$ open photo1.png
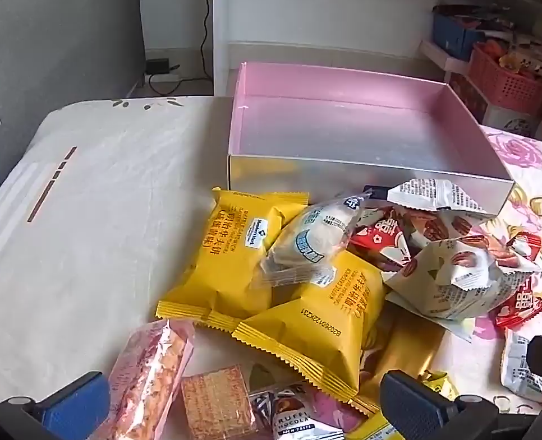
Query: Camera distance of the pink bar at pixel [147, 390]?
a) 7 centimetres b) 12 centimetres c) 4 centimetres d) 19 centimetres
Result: d
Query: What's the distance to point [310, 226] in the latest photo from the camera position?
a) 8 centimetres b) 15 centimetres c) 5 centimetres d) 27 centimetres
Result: d
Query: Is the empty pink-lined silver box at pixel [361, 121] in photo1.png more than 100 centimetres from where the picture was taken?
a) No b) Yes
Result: a
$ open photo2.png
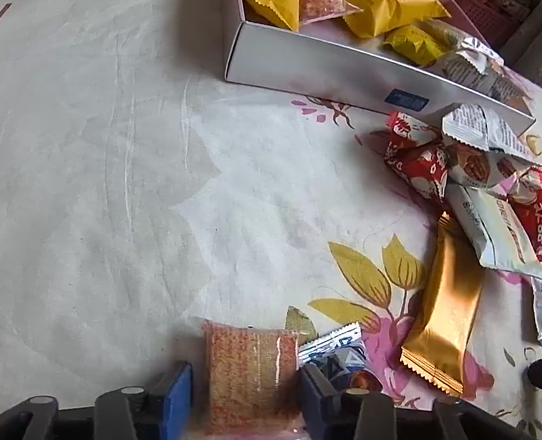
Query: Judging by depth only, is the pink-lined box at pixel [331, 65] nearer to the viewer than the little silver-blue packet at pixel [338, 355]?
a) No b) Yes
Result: a
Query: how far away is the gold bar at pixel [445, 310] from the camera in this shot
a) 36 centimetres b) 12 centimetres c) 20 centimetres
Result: c
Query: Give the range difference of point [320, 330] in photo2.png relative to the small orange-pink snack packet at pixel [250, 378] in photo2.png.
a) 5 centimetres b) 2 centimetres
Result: a
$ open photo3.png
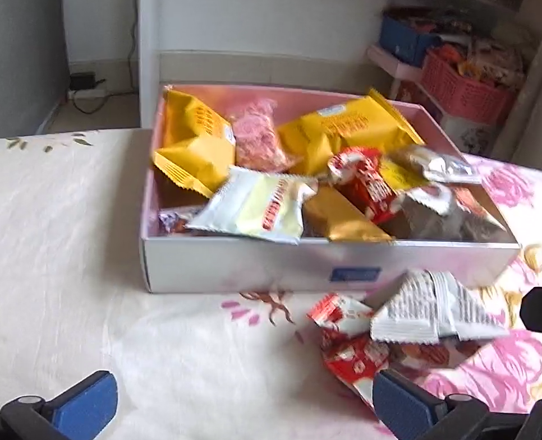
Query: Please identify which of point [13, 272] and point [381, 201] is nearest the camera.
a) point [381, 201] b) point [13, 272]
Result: b
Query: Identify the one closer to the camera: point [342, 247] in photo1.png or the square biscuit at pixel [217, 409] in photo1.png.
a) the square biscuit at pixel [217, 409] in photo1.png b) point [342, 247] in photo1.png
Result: a
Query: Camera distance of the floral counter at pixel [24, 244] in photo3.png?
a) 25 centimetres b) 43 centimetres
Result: a
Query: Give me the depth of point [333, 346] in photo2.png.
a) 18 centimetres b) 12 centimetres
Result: a
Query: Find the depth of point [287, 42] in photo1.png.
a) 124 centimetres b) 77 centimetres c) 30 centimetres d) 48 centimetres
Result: a
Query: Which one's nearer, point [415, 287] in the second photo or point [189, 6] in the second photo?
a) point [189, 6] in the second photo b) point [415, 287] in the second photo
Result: b
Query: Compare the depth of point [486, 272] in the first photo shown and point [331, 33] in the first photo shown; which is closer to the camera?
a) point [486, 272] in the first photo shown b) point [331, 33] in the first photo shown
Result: a
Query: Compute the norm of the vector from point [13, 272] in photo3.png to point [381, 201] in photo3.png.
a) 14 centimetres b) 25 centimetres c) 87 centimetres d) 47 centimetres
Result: b
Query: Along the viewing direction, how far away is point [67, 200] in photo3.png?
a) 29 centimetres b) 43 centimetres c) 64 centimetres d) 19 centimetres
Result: a
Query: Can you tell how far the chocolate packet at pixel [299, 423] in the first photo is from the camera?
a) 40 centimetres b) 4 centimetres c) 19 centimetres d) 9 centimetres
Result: c
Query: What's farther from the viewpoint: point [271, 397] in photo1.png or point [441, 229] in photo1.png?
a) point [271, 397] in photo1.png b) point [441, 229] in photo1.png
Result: b
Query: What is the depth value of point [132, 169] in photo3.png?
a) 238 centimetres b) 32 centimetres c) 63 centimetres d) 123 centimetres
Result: b
